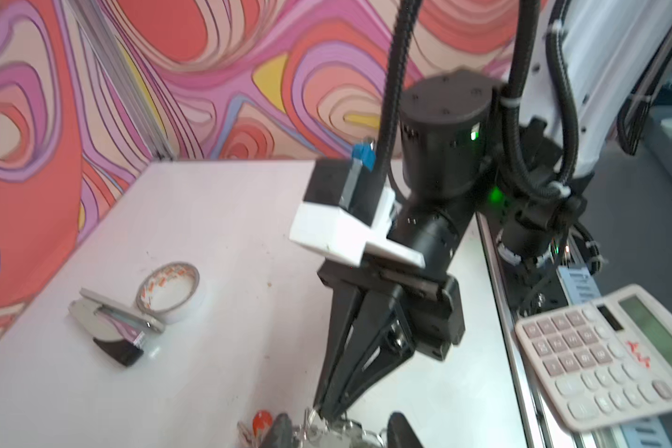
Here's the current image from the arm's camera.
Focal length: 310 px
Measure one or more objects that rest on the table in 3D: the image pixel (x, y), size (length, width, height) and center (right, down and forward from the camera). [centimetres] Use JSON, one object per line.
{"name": "tape roll", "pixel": [168, 295], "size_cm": [9.3, 8.6, 2.4], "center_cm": [-24.1, 9.7, 45.9]}

